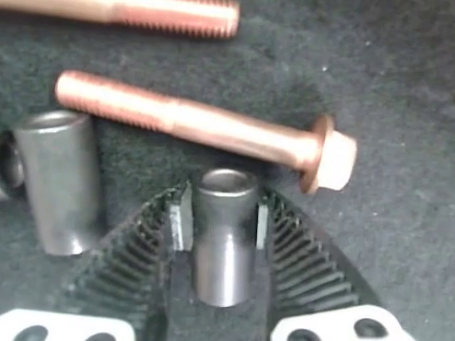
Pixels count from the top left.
### The dark metal sleeve at x=225, y=238: how long, in centimetres?
4 centimeters

### How wide do my fingers need to spread to hold the dark metal sleeve at x=225, y=238, in centimetres?
2 centimeters

